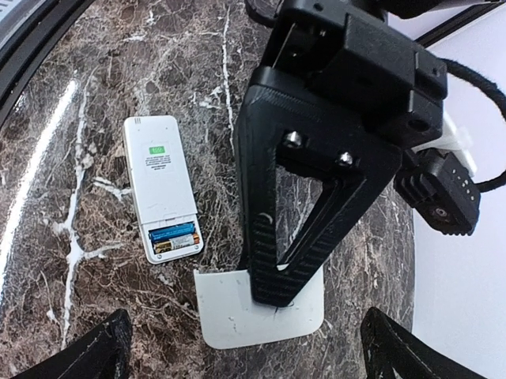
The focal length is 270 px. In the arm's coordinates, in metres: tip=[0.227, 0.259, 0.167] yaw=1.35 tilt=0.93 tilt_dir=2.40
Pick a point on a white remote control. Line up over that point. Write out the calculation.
White remote control: at (160, 185)
Spot straight below the gripper: (233, 324)
Error right in the picture ≈ 0.000 m
Error up in the picture ≈ 0.098 m
Picture right, in the arm's axes = (cos(yaw), sin(yaw)) = (cos(1.35), sin(1.35)) = (0.219, 0.976)
Picture up, in the arm's axes = (-sin(yaw), cos(yaw)) = (-0.976, 0.219)
Move = error right × picture right + error up × picture up = 0.000 × (0.219, 0.976) + 0.098 × (-0.976, 0.219) = (-0.096, 0.021) m
Target = tip + move = (0.227, 0.259) + (-0.096, 0.021) = (0.131, 0.280) m
Distance to move = √((-0.096)² + 0.021²) = 0.098 m
Already lined up (within 0.02 m)? 0.098 ≥ 0.02, so no
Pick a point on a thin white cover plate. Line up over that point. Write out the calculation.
Thin white cover plate: at (237, 320)
Spot straight below the gripper: (233, 324)
Error right in the picture ≈ 0.001 m
Error up in the picture ≈ 0.001 m
Picture right, in the arm's axes = (cos(yaw), sin(yaw)) = (cos(1.35), sin(1.35)) = (0.219, 0.976)
Picture up, in the arm's axes = (-sin(yaw), cos(yaw)) = (-0.976, 0.219)
Move = error right × picture right + error up × picture up = 0.001 × (0.219, 0.976) + 0.001 × (-0.976, 0.219) = (-0.001, 0.001) m
Target = tip + move = (0.227, 0.259) + (-0.001, 0.001) = (0.226, 0.260) m
Distance to move = √((-0.001)² + 0.001²) = 0.001 m
Already lined up (within 0.02 m)? 0.001 < 0.02, so yes
